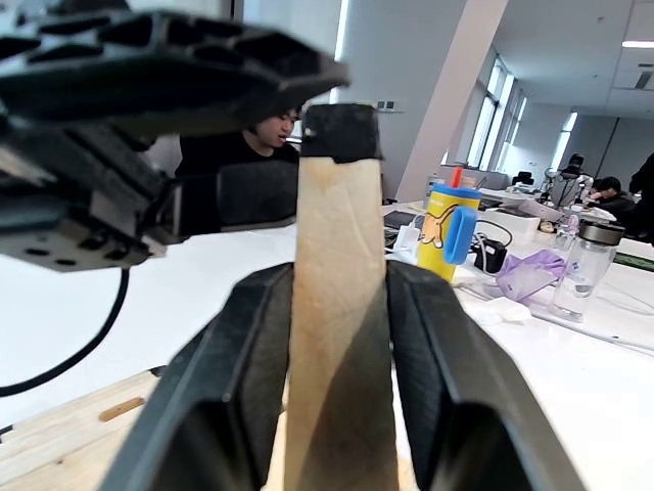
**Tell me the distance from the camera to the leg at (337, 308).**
85 mm or so.

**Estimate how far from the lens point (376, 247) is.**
91 mm or so.

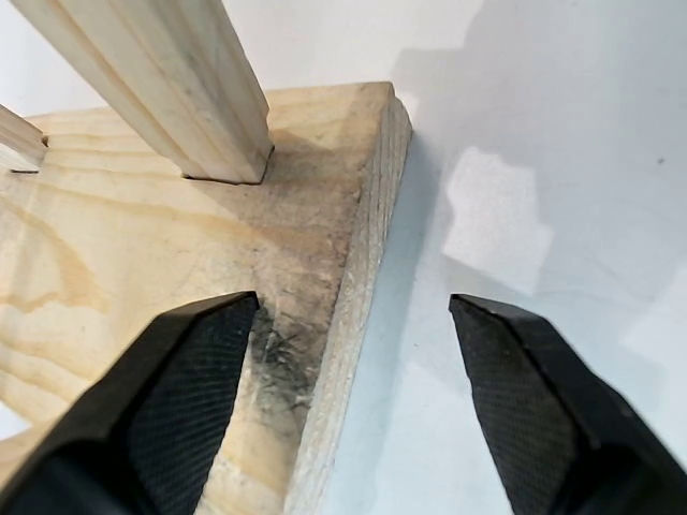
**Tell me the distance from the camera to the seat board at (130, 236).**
127 mm or so.

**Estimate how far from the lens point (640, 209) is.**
102 mm or so.

